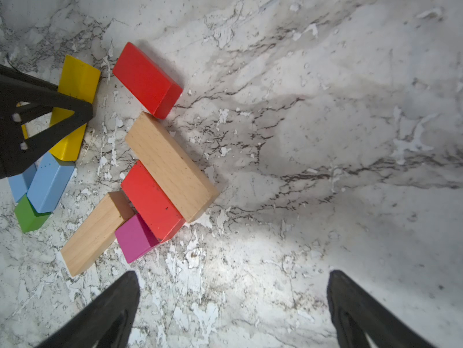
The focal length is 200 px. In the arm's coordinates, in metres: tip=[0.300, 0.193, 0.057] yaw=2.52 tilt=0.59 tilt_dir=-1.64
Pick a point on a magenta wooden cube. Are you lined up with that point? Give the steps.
Magenta wooden cube: pixel (137, 239)
Where the gripper would land: (252, 248)
Offset right in the image ≈ -0.095 m
Offset up in the image ≈ 0.000 m
Image right, in the arm's axes = (cos(yaw), sin(yaw)) = (cos(2.52), sin(2.52)) = (-0.813, 0.582)
Image up, in the arm's axes = (-sin(yaw), cos(yaw)) = (-0.582, -0.813)
Move = offset right × image right + offset up × image up = -0.095 × (-0.813, 0.582) + 0.000 × (-0.582, -0.813) = (0.077, -0.055) m
Target = tip + move = (0.300, 0.193) + (0.077, -0.055) = (0.377, 0.138) m
Length of the move = √(0.077² + (-0.055)²) = 0.095 m
Lined up (within 0.02 m)? 0.095 ≥ 0.02, so no
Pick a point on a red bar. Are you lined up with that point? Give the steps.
Red bar: pixel (154, 88)
Where the gripper would land: (252, 248)
Offset right in the image ≈ -0.075 m
Offset up in the image ≈ 0.115 m
Image right, in the arm's axes = (cos(yaw), sin(yaw)) = (cos(2.52), sin(2.52)) = (-0.813, 0.582)
Image up, in the arm's axes = (-sin(yaw), cos(yaw)) = (-0.582, -0.813)
Move = offset right × image right + offset up × image up = -0.075 × (-0.813, 0.582) + 0.115 × (-0.582, -0.813) = (-0.006, -0.137) m
Target = tip + move = (0.300, 0.193) + (-0.006, -0.137) = (0.294, 0.056) m
Length of the move = √((-0.006)² + (-0.137)²) = 0.137 m
Lined up (within 0.02 m)? 0.137 ≥ 0.02, so no
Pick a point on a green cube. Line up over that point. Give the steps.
Green cube: pixel (30, 219)
Where the gripper would land: (252, 248)
Offset right in the image ≈ -0.245 m
Offset up in the image ≈ 0.005 m
Image right, in the arm's axes = (cos(yaw), sin(yaw)) = (cos(2.52), sin(2.52)) = (-0.813, 0.582)
Image up, in the arm's axes = (-sin(yaw), cos(yaw)) = (-0.582, -0.813)
Move = offset right × image right + offset up × image up = -0.245 × (-0.813, 0.582) + 0.005 × (-0.582, -0.813) = (0.196, -0.147) m
Target = tip + move = (0.300, 0.193) + (0.196, -0.147) = (0.496, 0.046) m
Length of the move = √(0.196² + (-0.147)²) = 0.245 m
Lined up before the move (within 0.02 m)? 0.245 ≥ 0.02, so no
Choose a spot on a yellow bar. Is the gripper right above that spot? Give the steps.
Yellow bar: pixel (79, 75)
Where the gripper would land: (252, 248)
Offset right in the image ≈ -0.153 m
Offset up in the image ≈ 0.134 m
Image right, in the arm's axes = (cos(yaw), sin(yaw)) = (cos(2.52), sin(2.52)) = (-0.813, 0.582)
Image up, in the arm's axes = (-sin(yaw), cos(yaw)) = (-0.582, -0.813)
Move = offset right × image right + offset up × image up = -0.153 × (-0.813, 0.582) + 0.134 × (-0.582, -0.813) = (0.046, -0.198) m
Target = tip + move = (0.300, 0.193) + (0.046, -0.198) = (0.346, -0.005) m
Length of the move = √(0.046² + (-0.198)²) = 0.203 m
Lined up (within 0.02 m)? 0.203 ≥ 0.02, so no
